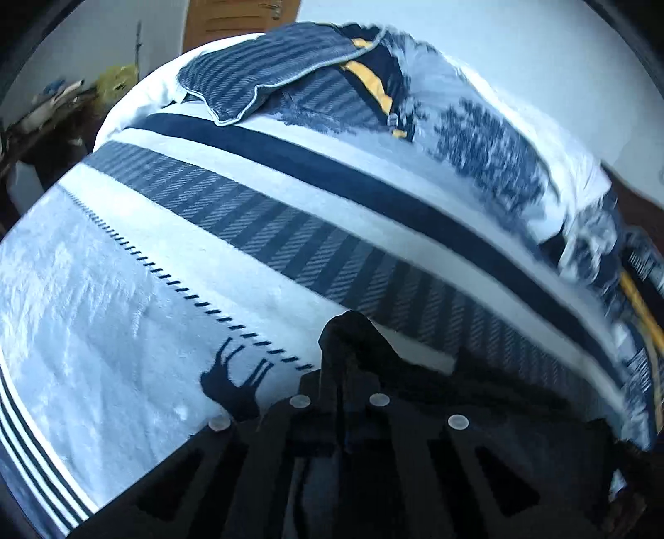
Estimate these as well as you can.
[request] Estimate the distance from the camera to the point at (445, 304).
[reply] The point at (445, 304) sits about 0.285 meters away.
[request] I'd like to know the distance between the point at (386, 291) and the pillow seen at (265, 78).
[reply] They're about 0.497 meters apart.
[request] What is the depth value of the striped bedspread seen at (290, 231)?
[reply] The depth is 0.289 meters.
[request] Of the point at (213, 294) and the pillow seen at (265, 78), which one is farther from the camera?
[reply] The more distant is the pillow seen at (265, 78).
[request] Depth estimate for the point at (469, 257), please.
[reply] The depth is 0.352 meters.
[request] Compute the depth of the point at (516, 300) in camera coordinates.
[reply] Approximately 0.335 meters.
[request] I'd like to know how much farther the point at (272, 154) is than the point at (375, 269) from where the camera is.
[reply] Just about 0.094 meters.
